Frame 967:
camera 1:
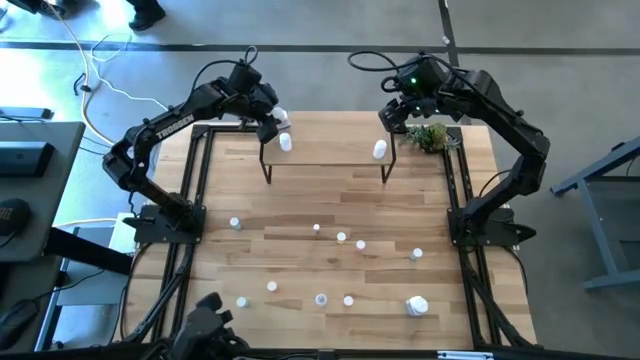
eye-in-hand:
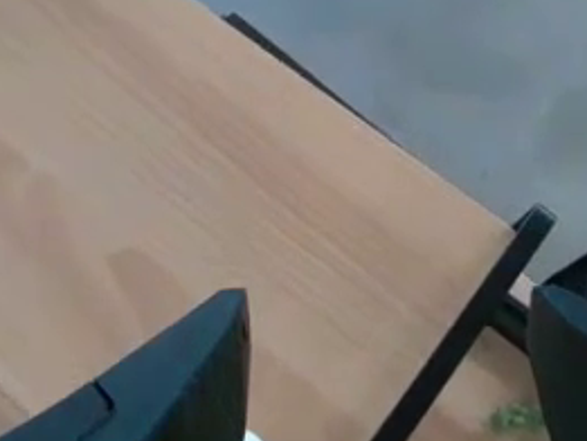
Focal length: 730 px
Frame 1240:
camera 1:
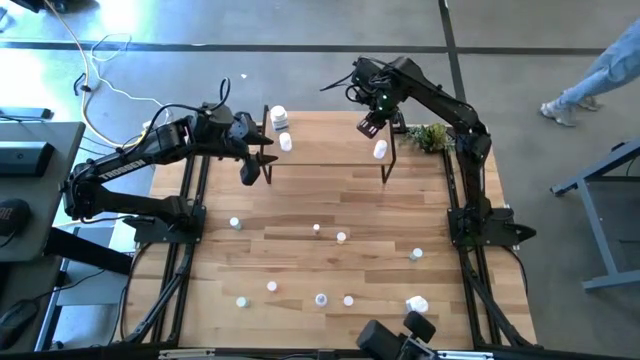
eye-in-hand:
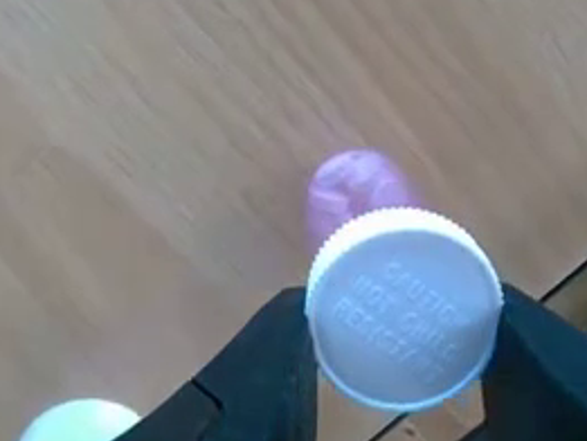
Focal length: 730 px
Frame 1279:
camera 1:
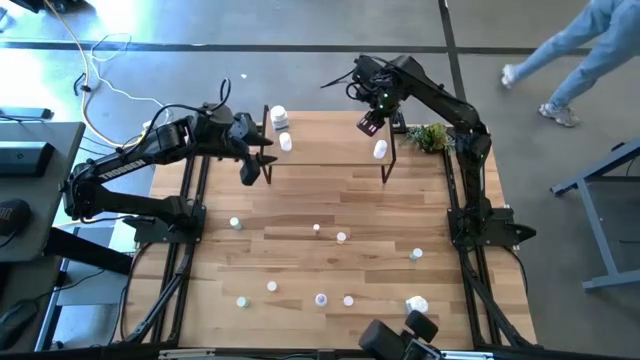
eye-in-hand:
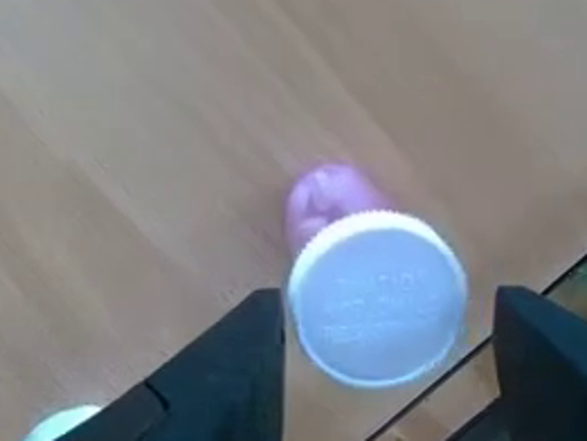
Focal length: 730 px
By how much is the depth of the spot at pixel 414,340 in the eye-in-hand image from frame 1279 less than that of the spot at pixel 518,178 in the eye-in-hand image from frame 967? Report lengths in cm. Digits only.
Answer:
133.6
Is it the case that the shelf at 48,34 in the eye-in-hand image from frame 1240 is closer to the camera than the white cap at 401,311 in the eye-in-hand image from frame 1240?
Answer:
no
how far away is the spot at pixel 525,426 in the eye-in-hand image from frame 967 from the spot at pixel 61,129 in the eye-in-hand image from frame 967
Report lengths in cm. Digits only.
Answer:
32.4
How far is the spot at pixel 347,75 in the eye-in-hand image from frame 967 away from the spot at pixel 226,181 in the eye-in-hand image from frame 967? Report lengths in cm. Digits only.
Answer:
119.9
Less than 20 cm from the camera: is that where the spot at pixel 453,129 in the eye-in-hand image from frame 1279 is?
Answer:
yes
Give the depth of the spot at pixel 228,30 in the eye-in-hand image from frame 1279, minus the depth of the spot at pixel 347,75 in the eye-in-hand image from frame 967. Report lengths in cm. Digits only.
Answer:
-134.4
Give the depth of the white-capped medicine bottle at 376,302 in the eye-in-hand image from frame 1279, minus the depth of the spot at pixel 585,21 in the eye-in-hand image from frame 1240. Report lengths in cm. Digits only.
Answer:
-4.7
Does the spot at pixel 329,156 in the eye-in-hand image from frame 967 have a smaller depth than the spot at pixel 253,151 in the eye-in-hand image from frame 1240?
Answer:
no
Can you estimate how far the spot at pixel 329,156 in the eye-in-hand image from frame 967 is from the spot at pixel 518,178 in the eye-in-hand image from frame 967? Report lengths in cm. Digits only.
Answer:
117.8
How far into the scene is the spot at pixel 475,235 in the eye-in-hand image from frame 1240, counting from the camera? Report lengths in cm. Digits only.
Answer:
16.3
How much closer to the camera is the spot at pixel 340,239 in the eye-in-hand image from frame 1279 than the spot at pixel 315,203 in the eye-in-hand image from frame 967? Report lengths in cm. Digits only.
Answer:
23.8
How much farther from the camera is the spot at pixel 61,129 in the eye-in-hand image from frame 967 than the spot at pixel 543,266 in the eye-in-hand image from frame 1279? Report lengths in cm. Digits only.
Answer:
17.5
